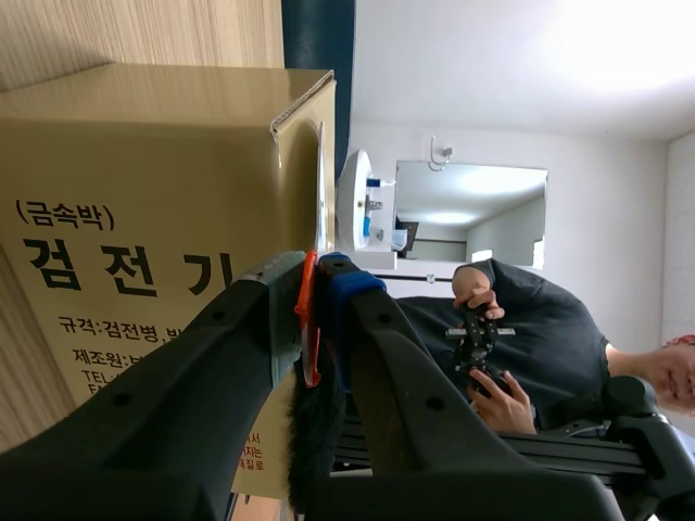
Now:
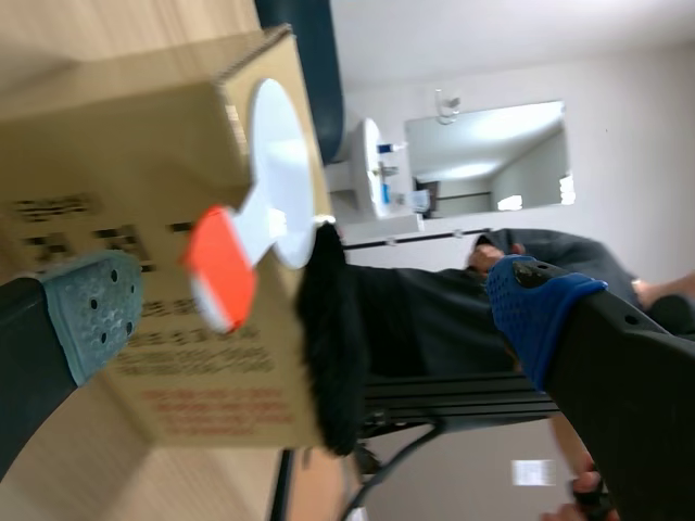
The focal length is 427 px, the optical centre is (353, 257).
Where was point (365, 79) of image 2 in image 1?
[365, 113]
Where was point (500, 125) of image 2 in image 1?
[485, 181]
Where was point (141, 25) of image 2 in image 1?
[176, 33]
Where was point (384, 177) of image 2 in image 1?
[368, 210]
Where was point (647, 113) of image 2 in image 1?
[621, 196]
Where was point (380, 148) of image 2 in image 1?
[369, 181]
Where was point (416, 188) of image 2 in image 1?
[396, 226]
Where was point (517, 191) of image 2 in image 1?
[492, 246]
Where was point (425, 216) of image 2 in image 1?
[400, 255]
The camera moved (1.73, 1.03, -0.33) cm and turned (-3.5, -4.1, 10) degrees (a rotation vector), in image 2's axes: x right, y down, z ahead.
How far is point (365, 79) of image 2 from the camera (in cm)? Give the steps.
Match in image 1: (365, 113)
Lens distortion: small
Without the rotation = (365, 113) rotated by (3.5, 4.1, -10) degrees = (368, 80)
Shift in x = 368 - 365 = 3 px, too small to triangulate
Depth: about 243.8 cm
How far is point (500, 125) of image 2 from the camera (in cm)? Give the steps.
Match in image 1: (485, 181)
Lens distortion: small
Without the rotation = (485, 181) rotated by (3.5, 4.1, -10) degrees = (503, 126)
Shift in x = 503 - 500 = 3 px, too small to triangulate
Depth: about 252.9 cm
